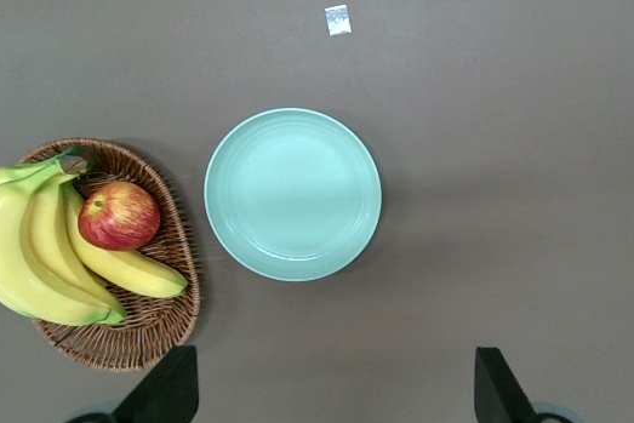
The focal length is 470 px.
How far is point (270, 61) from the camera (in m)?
0.521
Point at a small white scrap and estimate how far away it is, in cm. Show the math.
Location: (337, 19)
Edge pixels: (335, 6), (341, 34)
Size in the image = sqrt((341 - 335)**2 + (34 - 6)**2) = 29 px
True size ~ 3.1 cm
Depth = focal length * true size / size in the image = 470 * 3.1 / 29 = 50.2 cm
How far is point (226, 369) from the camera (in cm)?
59.0
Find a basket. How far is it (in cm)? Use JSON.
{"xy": [158, 321], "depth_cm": 56.6}
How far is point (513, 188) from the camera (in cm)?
54.4
